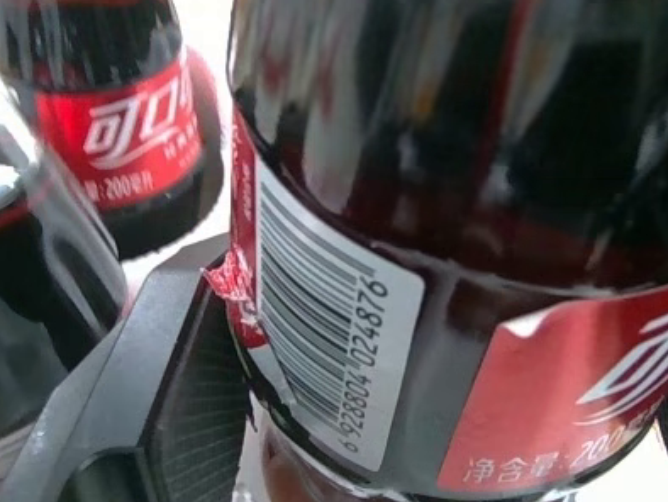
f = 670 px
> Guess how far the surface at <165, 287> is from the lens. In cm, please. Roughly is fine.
8 cm.
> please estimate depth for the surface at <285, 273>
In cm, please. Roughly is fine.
6 cm.
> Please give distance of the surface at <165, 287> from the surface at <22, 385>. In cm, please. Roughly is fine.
3 cm.
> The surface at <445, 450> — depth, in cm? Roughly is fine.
6 cm.
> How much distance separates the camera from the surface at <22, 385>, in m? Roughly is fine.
0.10 m.
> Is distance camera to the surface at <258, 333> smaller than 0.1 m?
Yes.
